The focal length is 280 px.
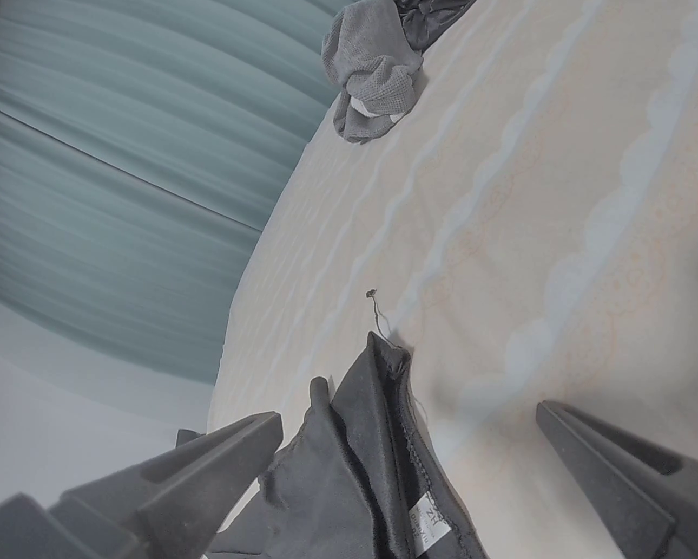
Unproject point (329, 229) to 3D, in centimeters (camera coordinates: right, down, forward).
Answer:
(-2.4, -6.0, 34.3)

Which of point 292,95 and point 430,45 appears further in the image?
point 292,95

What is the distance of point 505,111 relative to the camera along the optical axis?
0.135 metres

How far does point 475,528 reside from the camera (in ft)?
0.251

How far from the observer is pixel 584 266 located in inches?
3.01

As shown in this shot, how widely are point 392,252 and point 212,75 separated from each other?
152.3cm

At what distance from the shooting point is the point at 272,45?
43.35 inches

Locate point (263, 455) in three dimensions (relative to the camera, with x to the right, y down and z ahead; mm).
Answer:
(-30, 58, 84)

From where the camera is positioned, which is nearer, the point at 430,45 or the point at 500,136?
the point at 500,136

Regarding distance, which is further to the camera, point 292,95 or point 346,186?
point 292,95

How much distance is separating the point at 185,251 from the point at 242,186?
0.593 meters

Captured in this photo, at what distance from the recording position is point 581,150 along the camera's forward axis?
85 mm

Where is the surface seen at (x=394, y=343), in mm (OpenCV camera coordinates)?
(26, 37, 157)

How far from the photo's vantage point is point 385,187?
0.242 metres

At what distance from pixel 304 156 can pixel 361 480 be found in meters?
1.091

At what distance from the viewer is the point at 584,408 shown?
0.205 ft

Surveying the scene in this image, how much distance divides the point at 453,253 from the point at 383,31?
33.4cm

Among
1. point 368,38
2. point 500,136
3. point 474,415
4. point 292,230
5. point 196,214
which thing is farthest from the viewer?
point 196,214

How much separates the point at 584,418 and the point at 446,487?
6.3 centimetres

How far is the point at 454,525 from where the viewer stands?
0.082m

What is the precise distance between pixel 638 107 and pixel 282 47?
5.073ft

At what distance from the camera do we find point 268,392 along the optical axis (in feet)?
1.148

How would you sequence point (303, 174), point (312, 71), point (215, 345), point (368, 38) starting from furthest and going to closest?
point (215, 345) → point (312, 71) → point (303, 174) → point (368, 38)
